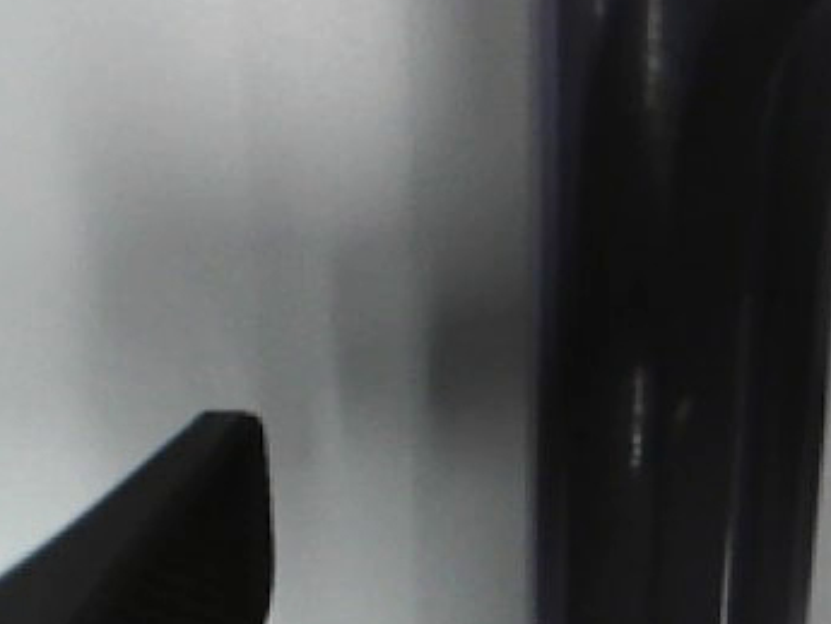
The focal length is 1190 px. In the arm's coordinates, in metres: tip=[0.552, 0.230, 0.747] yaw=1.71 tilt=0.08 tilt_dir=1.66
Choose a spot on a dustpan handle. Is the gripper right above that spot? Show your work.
Dustpan handle: pixel (644, 258)
Spot straight below the gripper: (552, 401)
Gap right in the image ≈ 0.009 m
Gap up in the image ≈ 0.017 m
Image right, in the arm's axes = (cos(yaw), sin(yaw)) = (cos(1.71), sin(1.71)) = (-0.139, 0.990)
Image up, in the arm's axes = (-sin(yaw), cos(yaw)) = (-0.990, -0.139)
Move = gap right × image right + gap up × image up = 0.009 × (-0.139, 0.990) + 0.017 × (-0.990, -0.139) = (-0.018, 0.007) m
Goal = tip + move = (0.552, 0.230) + (-0.018, 0.007) = (0.534, 0.237) m
Distance to move = √((-0.018)² + 0.007²) = 0.019 m
Lined up (within 0.02 m)? 0.019 < 0.02, so yes
